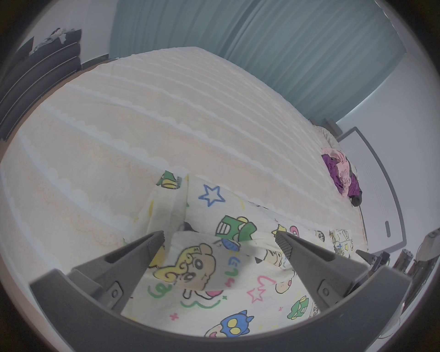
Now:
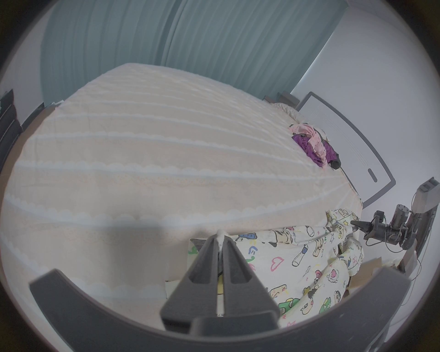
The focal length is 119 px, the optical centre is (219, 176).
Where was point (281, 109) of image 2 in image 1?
[322, 133]
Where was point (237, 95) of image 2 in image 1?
[282, 103]
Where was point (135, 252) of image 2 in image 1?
[165, 136]
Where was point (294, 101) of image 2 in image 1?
[337, 131]
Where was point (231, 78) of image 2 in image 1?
[284, 90]
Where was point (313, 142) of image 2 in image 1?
[341, 168]
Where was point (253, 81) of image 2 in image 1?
[303, 99]
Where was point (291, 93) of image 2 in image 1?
[337, 122]
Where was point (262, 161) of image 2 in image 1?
[284, 148]
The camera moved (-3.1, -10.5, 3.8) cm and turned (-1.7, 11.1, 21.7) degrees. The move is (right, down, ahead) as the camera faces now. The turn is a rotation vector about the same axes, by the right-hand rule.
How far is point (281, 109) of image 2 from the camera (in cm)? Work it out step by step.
Same point in image 1: (322, 133)
Lens distortion: too large to triangulate
Depth by eye ≈ 119.0 cm
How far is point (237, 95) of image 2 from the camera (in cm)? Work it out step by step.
Same point in image 1: (282, 103)
Lens distortion: too large to triangulate
Depth by eye ≈ 70.4 cm
